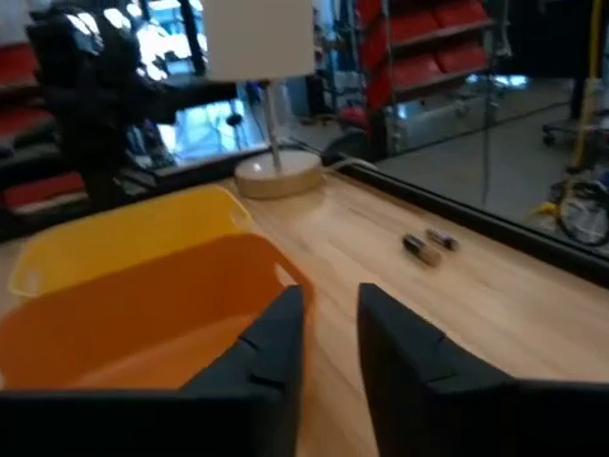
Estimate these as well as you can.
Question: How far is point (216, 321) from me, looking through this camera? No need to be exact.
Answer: Around 0.3 meters.

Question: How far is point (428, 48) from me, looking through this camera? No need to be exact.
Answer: Around 3.3 meters.

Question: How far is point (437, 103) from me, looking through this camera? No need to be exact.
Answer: Around 3.6 meters.

